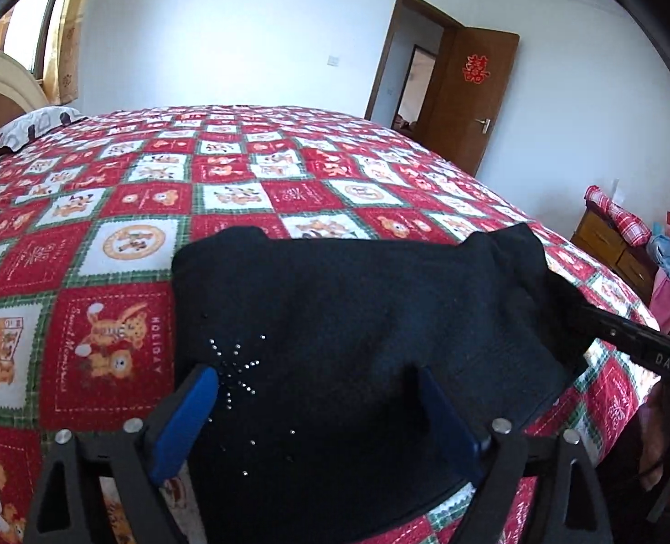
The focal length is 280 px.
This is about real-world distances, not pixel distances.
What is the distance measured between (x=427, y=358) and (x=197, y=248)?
0.408 ft

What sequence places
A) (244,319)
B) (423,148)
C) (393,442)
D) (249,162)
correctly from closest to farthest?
(393,442), (244,319), (249,162), (423,148)

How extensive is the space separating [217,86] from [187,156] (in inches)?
75.49

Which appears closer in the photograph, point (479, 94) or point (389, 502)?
point (389, 502)

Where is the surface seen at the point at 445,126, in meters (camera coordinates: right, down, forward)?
(1.143, -1.498, 2.421)

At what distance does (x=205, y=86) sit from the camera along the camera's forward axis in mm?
1626

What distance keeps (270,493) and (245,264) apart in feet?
0.334

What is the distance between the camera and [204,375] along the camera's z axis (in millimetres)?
87

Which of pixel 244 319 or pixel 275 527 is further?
pixel 244 319

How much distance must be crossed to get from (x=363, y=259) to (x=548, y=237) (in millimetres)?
486

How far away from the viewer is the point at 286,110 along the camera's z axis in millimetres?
1157

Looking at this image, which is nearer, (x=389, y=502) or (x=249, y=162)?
(x=389, y=502)

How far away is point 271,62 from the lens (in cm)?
171.3

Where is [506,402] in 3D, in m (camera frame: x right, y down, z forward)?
(0.086, 0.062, 0.107)

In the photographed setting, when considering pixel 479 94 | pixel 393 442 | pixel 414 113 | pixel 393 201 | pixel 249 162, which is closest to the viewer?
pixel 393 442

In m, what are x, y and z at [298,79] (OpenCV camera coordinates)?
(-0.265, -1.598, 1.893)

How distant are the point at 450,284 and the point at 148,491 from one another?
0.162m

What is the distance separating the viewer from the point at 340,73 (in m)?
1.979

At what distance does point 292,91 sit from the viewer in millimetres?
1946

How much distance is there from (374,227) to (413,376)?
7.54 inches

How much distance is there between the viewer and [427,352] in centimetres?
11.6

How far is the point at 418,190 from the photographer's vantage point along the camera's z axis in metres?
0.454

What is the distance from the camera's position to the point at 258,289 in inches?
4.83
